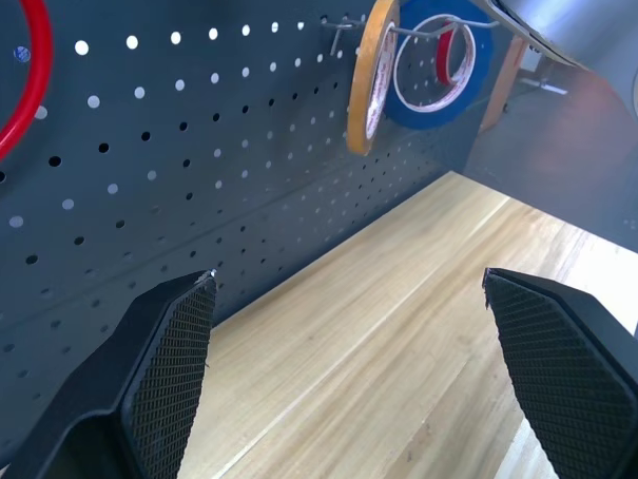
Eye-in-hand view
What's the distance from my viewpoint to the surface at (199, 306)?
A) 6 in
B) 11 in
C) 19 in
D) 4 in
D
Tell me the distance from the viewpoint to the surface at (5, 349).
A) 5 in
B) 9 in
B
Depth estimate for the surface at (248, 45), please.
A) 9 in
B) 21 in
A
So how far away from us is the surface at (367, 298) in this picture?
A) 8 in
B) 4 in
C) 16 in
C
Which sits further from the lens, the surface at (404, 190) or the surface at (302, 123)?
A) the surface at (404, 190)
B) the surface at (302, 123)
A
